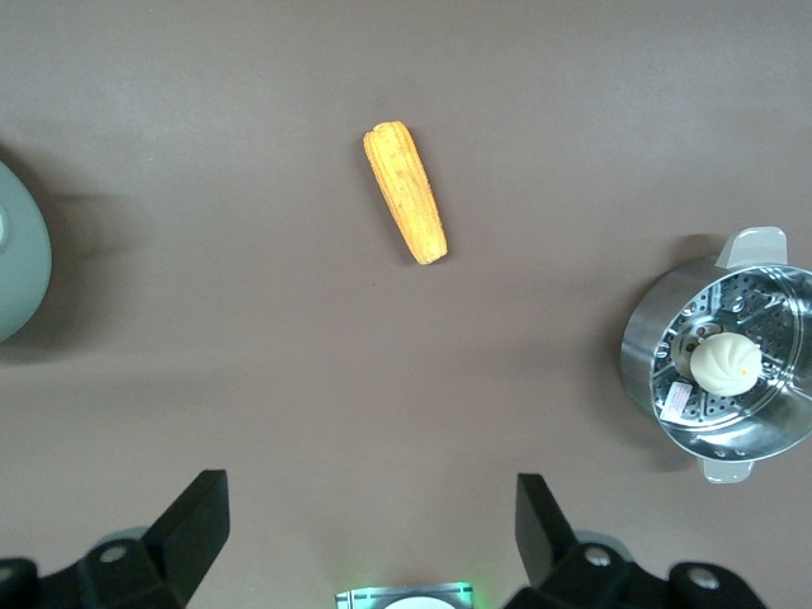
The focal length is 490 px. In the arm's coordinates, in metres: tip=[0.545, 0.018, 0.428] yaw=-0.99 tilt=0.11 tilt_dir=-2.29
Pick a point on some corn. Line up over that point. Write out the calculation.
Corn: at (390, 149)
Spot straight below the gripper: (385, 277)
Offset right in the picture ≈ 0.008 m
Offset up in the picture ≈ 0.140 m
Picture right, in the arm's axes = (cos(yaw), sin(yaw)) = (cos(-0.99), sin(-0.99)) = (0.549, -0.836)
Picture up, in the arm's axes = (-sin(yaw), cos(yaw)) = (0.836, 0.549)
Move = offset right × picture right + offset up × picture up = 0.008 × (0.549, -0.836) + 0.140 × (0.836, 0.549) = (0.121, 0.070) m
Target = tip + move = (0.545, 0.018) + (0.121, 0.070) = (0.666, 0.088) m
Length of the move = √(0.121² + 0.070²) = 0.140 m
Lined up to begin with (within 0.02 m)? 0.140 ≥ 0.02, so no
